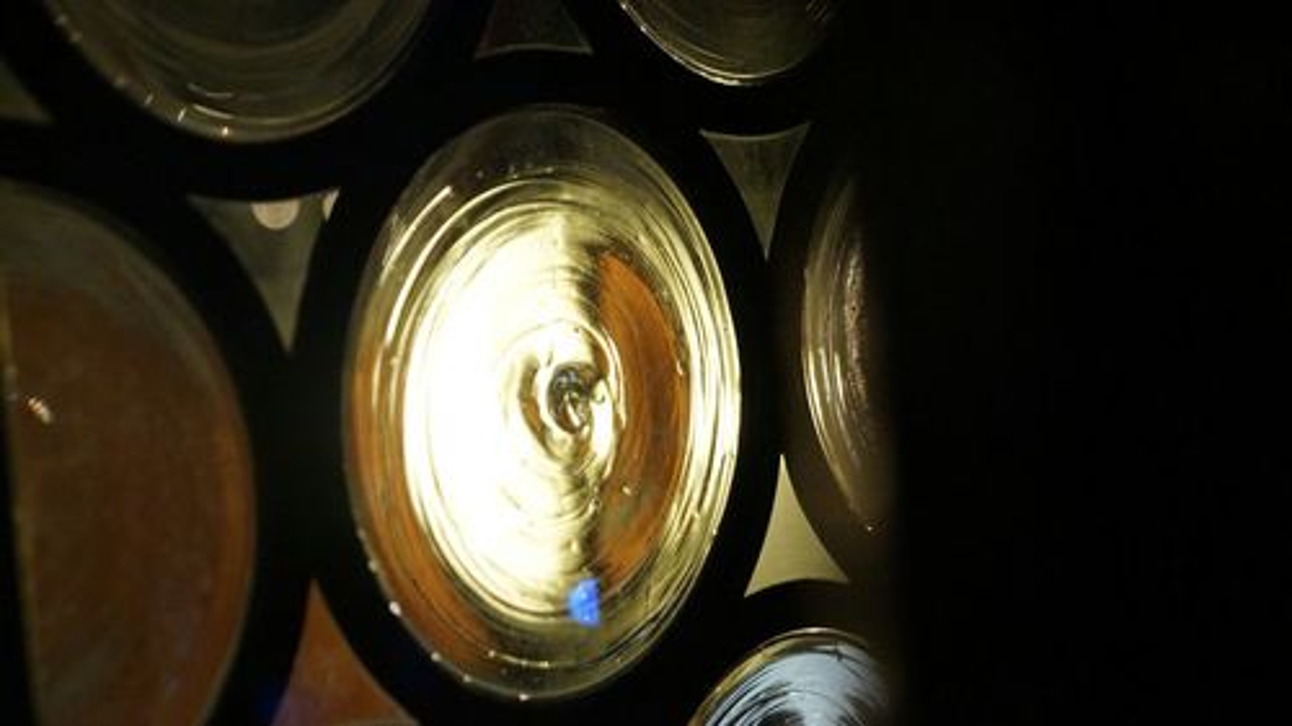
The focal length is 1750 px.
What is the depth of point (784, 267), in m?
0.35
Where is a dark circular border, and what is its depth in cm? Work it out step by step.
Position in the image: (326, 399)
Edges: (528, 52), (533, 719)
Apparent size = √((533 − 528)² + (719 − 52)²) = 667 px
True size ≈ 11.4 cm
Depth = focal length × true size / apparent size = 1750 × 11.4 / 667 = 29.9 cm
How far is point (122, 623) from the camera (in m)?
0.26
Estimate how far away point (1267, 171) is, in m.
0.40
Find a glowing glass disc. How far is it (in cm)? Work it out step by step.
Position in the image: (538, 404)
Edges: (528, 698), (549, 109)
Apparent size = √((549 − 528)² + (698 − 109)²) = 589 px
True size ≈ 10.8 cm
Depth = focal length × true size / apparent size = 1750 × 10.8 / 589 = 32.1 cm
